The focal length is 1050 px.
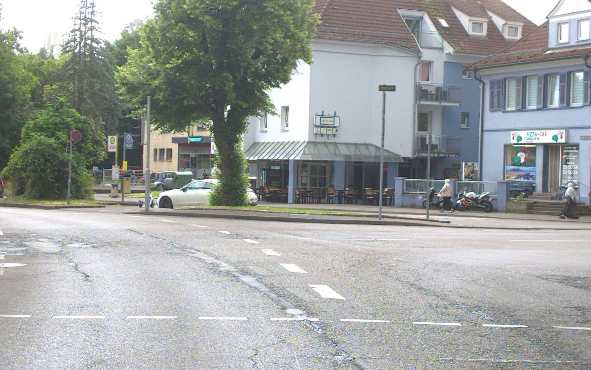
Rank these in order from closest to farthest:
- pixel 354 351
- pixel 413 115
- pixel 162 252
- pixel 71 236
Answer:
pixel 354 351 < pixel 162 252 < pixel 71 236 < pixel 413 115

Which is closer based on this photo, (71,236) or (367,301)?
(367,301)

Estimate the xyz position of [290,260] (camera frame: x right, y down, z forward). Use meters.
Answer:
(-0.05, 1.31, 17.69)

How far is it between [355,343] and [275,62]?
30.1m

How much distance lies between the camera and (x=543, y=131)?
50.8 m

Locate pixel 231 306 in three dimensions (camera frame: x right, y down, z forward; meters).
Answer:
(-0.67, 1.34, 11.33)

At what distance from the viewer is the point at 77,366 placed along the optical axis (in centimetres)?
797

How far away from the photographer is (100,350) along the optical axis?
8.55 meters

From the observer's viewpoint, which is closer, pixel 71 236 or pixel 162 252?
pixel 162 252

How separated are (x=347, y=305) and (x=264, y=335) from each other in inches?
92.9

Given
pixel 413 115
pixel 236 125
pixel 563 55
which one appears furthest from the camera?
pixel 413 115

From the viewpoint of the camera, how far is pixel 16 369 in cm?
778

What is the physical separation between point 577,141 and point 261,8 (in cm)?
1911

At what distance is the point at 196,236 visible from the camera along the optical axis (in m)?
23.1

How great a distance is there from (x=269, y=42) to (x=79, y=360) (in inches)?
1059

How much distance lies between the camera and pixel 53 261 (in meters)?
16.8

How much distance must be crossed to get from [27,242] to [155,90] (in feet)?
61.3

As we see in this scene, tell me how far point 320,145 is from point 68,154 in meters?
17.0

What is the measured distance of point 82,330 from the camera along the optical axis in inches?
373

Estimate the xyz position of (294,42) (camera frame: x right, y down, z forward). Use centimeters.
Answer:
(3, -448, 3417)

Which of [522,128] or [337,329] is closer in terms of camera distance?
[337,329]

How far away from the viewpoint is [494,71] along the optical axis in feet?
178

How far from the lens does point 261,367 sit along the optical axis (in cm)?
805
